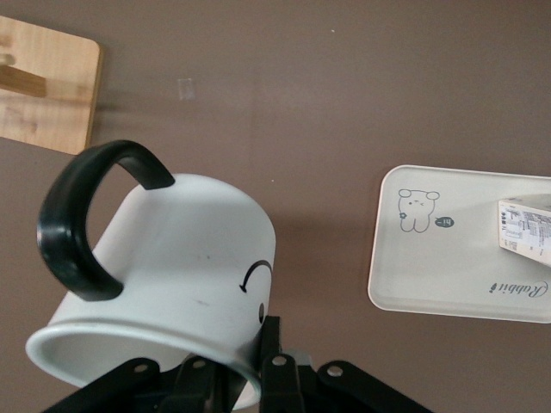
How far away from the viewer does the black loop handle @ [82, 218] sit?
About 10.2 centimetres
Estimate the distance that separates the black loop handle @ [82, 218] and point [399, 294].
About 48.6 centimetres
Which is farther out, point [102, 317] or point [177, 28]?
Point [177, 28]
